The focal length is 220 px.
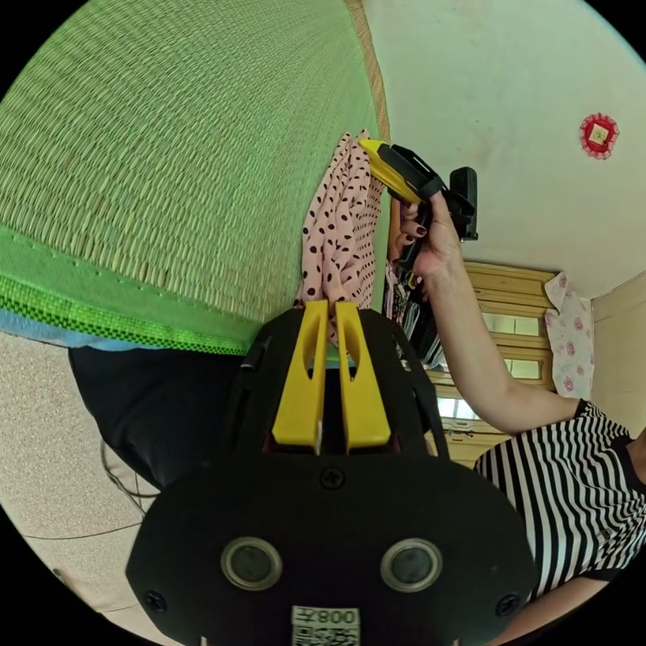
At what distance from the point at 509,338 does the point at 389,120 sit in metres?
2.711

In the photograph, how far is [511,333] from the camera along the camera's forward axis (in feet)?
7.194

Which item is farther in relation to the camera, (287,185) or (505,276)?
(505,276)

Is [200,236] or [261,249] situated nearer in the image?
[200,236]

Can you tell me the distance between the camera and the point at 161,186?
102mm

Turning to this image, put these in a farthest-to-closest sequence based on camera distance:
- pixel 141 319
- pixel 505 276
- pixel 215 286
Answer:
1. pixel 505 276
2. pixel 215 286
3. pixel 141 319

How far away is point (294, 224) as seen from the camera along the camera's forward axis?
27.5 cm

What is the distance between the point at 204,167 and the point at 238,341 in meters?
0.144

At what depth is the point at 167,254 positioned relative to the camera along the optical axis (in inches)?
4.61

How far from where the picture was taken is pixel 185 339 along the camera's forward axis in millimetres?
136

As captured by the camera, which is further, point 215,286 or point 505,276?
point 505,276

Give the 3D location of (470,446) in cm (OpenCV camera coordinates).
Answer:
(179.1, 155.3, 214.6)

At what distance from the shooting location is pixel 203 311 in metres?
0.149

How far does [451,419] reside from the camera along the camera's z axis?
229.5 centimetres

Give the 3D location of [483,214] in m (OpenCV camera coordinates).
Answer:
(1.521, -1.013, 1.614)

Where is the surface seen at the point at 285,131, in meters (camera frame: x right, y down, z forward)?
(-0.049, -0.235, 0.211)

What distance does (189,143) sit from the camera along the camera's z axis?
0.109 meters

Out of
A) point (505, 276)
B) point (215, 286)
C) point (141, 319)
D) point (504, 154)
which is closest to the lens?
point (141, 319)

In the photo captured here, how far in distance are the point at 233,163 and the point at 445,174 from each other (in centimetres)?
182.7

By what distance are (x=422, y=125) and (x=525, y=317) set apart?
8.491ft

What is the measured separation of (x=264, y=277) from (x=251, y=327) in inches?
2.11

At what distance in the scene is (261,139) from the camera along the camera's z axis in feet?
0.586
